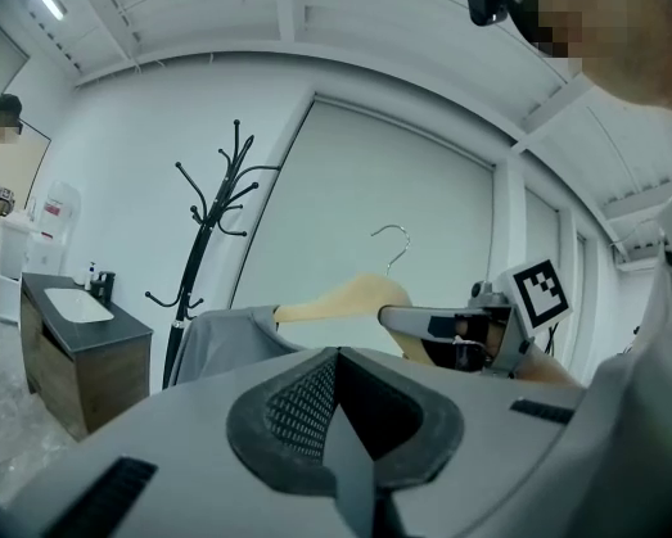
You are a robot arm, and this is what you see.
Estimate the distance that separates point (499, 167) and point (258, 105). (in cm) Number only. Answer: 188.8
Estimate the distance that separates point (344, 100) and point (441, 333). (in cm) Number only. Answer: 165.2
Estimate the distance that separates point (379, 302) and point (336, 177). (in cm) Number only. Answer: 110.4
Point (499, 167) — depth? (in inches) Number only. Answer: 47.6
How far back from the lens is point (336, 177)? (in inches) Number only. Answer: 44.8
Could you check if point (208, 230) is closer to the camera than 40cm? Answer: no
